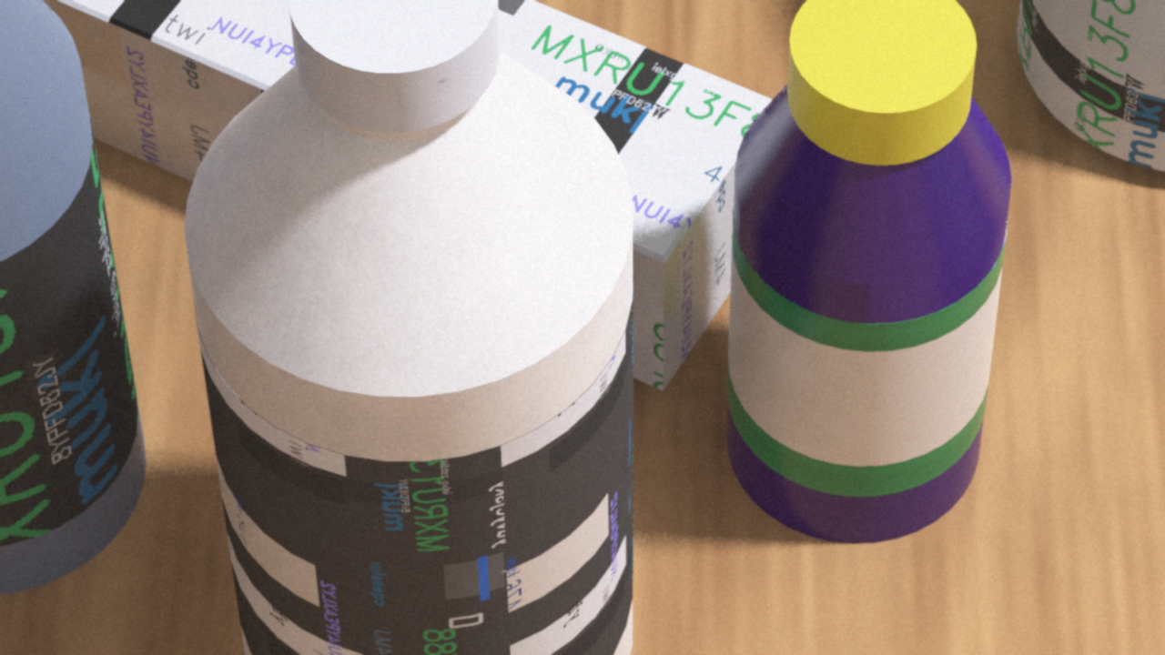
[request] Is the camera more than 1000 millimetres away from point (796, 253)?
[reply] No.
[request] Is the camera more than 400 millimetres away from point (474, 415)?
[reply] Yes.
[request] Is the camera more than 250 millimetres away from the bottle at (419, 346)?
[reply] Yes.
